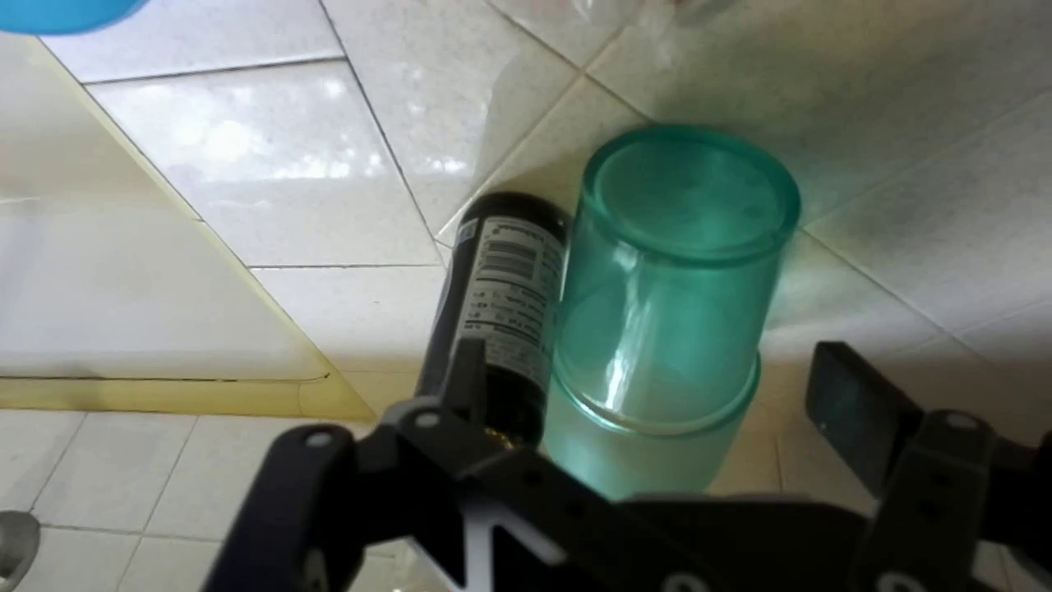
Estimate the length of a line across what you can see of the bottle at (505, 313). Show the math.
Real size ~ 4.1 cm
Edges: (441, 296), (554, 326)
Size in pixels = sqrt((554 - 441)**2 + (326 - 296)**2) = 117 px
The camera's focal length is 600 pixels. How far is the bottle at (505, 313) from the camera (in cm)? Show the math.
Distance from the camera = focal length * real size / size in pixels = 600 * 4.1 / 117 = 21.0 cm
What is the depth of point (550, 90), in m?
0.20
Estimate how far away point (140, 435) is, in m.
0.47
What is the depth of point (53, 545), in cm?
42.3
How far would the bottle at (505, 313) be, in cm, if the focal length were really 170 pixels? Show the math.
Distance from the camera = focal length * real size / size in pixels = 170 * 4.1 / 117 = 6.0 cm
